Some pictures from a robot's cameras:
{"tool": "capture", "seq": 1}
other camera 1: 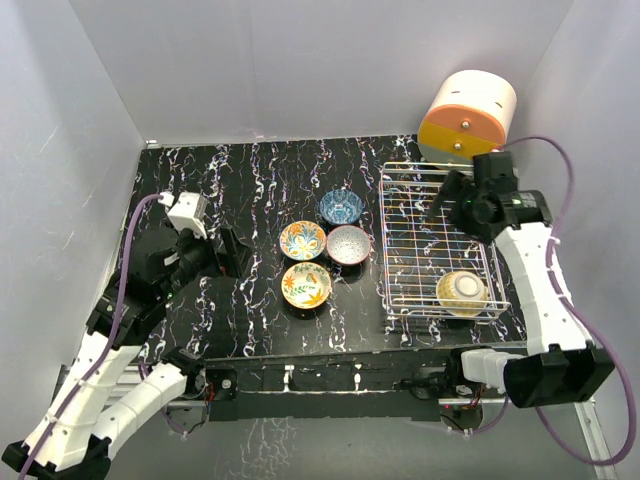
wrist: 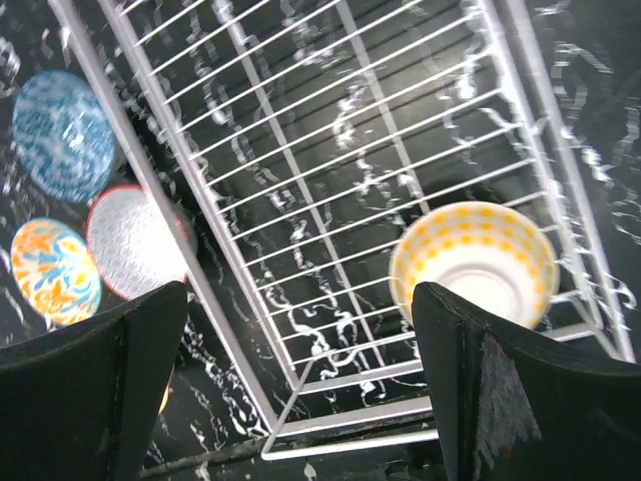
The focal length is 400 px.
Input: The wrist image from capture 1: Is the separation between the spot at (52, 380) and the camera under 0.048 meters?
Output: no
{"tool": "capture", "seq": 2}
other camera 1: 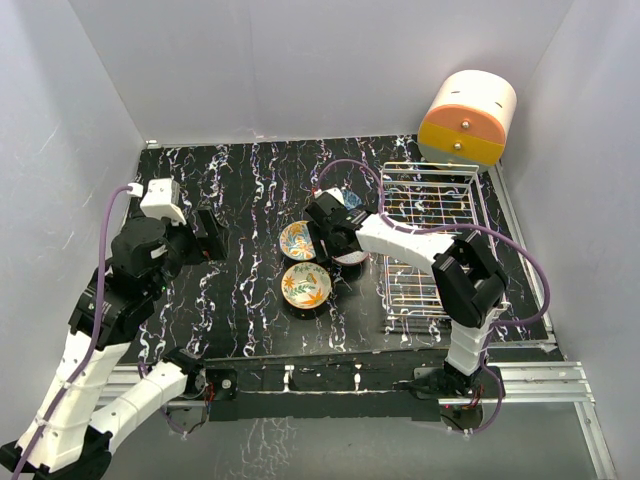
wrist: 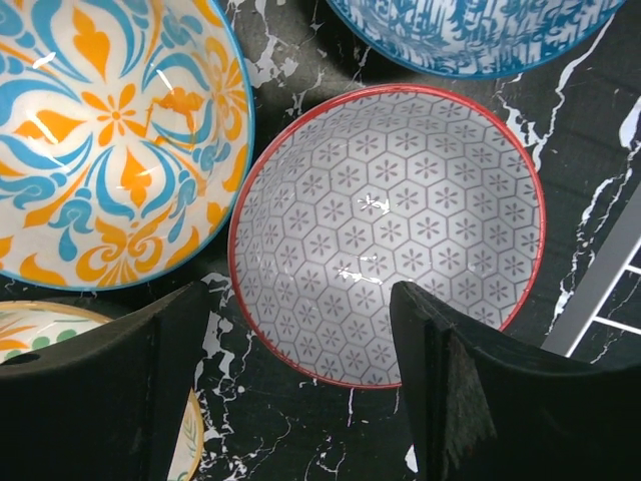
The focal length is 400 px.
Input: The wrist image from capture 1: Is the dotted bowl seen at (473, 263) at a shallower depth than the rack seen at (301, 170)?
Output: yes
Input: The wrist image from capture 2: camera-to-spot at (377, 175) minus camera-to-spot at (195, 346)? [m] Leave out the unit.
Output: 0.045
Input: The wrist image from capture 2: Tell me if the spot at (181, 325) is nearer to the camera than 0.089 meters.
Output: no
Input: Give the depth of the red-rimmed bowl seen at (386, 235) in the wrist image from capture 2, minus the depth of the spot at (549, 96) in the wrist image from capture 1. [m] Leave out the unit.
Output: -0.109
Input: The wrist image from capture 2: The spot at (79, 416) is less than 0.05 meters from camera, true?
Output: no
